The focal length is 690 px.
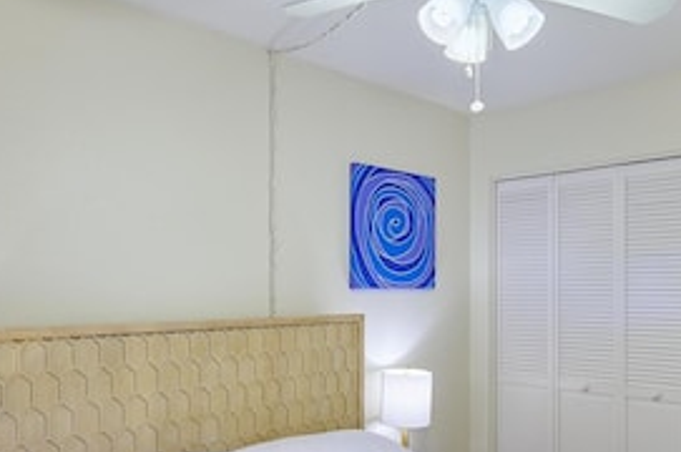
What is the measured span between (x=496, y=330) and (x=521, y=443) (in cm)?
66

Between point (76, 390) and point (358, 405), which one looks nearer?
point (76, 390)

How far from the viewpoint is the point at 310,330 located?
3.09m

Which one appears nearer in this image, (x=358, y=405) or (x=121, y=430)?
(x=121, y=430)

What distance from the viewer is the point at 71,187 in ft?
8.31

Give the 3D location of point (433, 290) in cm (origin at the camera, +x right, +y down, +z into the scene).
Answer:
(54, 37, 383)

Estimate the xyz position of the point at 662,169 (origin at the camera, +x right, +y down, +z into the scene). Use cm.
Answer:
(160, -27, 329)

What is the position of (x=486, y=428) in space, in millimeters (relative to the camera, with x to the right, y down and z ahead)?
(870, 1207, 3917)

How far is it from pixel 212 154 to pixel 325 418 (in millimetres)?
1259

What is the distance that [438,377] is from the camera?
3.84 metres

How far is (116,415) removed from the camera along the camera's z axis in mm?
2446

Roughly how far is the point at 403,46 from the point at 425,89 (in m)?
0.65

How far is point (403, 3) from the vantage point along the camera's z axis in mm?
2612

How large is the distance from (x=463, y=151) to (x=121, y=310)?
2283mm

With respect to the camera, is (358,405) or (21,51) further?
(358,405)

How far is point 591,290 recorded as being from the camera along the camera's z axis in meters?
3.52

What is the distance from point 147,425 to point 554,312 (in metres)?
2.21

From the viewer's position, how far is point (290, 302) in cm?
314

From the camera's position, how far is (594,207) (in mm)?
3556

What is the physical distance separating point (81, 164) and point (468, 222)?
2.28 metres

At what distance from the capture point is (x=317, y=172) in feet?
10.9
